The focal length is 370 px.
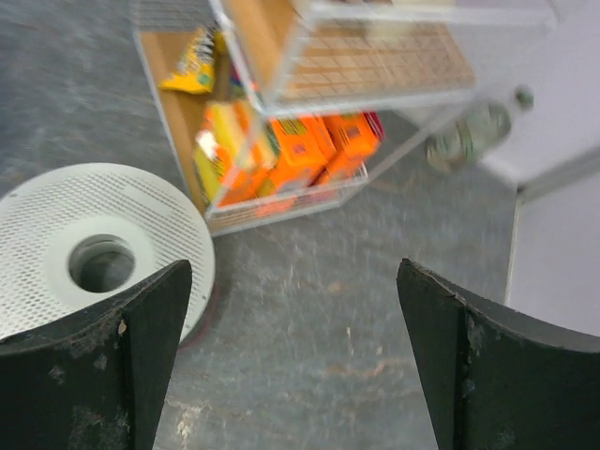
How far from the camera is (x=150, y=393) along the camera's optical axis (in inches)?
4.28

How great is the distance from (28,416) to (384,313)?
458mm

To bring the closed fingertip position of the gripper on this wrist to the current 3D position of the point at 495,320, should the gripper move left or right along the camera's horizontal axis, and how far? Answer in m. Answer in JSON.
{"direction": "right", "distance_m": 0.049}

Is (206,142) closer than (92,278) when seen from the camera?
Yes

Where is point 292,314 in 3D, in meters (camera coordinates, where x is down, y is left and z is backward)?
(0.107, 0.006, -0.439)

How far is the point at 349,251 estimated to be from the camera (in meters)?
0.50

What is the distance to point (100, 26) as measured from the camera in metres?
0.48

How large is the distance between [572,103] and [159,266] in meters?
0.61

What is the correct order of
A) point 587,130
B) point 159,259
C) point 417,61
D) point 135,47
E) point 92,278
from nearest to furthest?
1. point 417,61
2. point 159,259
3. point 92,278
4. point 135,47
5. point 587,130

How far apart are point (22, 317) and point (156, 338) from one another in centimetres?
25.4

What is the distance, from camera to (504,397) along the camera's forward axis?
0.248 ft

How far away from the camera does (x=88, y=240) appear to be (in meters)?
0.33

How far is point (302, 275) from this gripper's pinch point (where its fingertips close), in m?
0.31

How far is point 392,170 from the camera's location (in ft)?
1.88

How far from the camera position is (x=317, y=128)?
1.149 feet

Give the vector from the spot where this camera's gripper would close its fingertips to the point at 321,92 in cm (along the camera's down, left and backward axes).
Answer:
(-10.2, -1.7, -8.2)

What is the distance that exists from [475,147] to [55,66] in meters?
0.57

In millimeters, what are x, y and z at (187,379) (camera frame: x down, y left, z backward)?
(159, 115, -377)

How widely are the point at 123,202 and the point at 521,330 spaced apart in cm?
34.9

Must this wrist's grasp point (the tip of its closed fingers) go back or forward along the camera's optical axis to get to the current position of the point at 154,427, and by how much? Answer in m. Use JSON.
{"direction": "back", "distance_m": 0.037}

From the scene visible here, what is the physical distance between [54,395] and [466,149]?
22.70 inches

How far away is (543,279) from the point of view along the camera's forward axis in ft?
1.83

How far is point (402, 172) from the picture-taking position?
579 millimetres

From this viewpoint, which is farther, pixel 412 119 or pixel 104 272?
pixel 412 119

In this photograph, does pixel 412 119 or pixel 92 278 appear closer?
pixel 92 278

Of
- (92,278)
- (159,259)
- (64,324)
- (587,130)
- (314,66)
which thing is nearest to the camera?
(64,324)

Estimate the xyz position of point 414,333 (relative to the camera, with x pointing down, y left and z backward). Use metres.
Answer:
(0.039, -0.042, -0.131)
